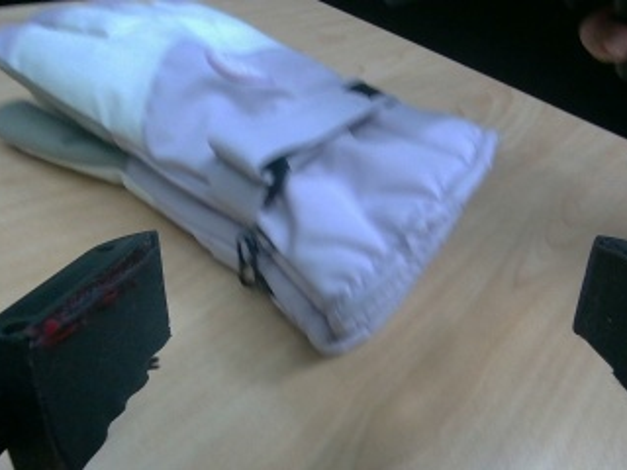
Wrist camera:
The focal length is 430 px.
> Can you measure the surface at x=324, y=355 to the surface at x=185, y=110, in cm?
Approx. 12.3 centimetres.
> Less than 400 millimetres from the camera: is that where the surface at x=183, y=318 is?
Yes.
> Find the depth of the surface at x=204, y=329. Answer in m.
Approx. 0.176 metres.
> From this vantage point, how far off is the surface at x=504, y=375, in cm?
Approx. 17.6 centimetres.
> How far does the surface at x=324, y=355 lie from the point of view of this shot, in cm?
Approx. 17.4 centimetres.
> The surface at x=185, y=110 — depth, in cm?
Approx. 19.1 centimetres.
